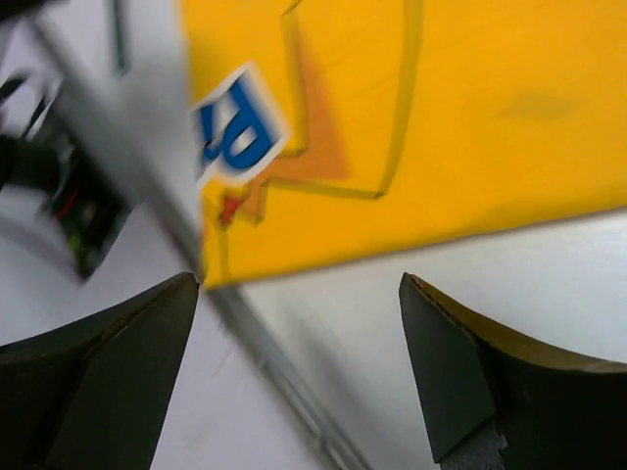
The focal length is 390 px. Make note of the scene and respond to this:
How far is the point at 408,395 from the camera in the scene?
205mm

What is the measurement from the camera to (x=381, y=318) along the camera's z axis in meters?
0.216

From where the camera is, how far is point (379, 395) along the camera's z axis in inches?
8.39

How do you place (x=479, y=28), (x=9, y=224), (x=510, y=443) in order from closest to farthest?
1. (x=510, y=443)
2. (x=479, y=28)
3. (x=9, y=224)

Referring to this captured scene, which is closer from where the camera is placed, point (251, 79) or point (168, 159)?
point (251, 79)

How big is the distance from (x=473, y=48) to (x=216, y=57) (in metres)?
0.198

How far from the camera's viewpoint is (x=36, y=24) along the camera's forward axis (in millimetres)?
491

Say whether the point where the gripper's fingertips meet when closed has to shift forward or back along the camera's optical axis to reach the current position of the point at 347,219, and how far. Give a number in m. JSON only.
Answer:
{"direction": "forward", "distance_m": 0.082}

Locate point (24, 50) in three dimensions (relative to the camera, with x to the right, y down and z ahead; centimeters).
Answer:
(-37.9, -25.0, 49.8)

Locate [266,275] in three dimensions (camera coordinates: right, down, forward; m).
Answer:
(-0.032, 0.024, 0.262)

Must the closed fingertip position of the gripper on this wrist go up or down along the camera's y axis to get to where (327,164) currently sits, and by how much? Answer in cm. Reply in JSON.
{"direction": "up", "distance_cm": 6.5}

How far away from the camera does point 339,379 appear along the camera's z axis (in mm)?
227

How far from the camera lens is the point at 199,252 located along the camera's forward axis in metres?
0.299

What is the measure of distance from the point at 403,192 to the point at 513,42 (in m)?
0.090

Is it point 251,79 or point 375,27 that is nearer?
point 375,27

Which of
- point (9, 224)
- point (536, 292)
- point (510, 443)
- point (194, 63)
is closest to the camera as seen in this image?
point (510, 443)

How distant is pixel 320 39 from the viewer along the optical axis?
0.249 meters

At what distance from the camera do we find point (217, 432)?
0.273m

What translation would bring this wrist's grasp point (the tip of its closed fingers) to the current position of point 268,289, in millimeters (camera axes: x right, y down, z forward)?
(-24, 16, 111)

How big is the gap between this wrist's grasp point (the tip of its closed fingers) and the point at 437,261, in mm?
88

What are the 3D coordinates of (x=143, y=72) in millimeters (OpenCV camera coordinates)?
(-160, -158, 357)

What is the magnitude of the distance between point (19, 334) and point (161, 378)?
460 mm

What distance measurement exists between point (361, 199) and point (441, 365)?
136 mm

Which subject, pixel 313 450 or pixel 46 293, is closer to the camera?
pixel 313 450

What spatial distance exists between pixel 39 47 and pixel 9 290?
12.15 inches

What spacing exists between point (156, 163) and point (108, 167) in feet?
0.255

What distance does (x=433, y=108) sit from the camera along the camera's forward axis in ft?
0.678
